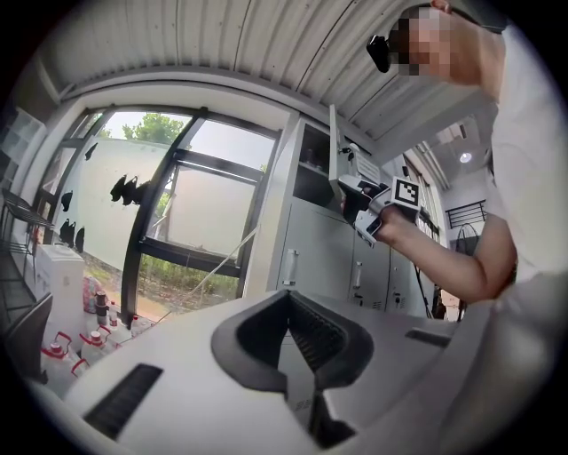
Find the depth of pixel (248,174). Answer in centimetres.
Roughly 116.6 centimetres.
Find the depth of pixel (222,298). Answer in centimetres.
Roughly 102.3 centimetres.
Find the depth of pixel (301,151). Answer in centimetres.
Roughly 68.0 centimetres.
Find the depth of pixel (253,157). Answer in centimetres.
Roughly 127.2 centimetres.
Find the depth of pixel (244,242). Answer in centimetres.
Roughly 77.0 centimetres.
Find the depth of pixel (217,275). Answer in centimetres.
Roughly 103.3 centimetres.
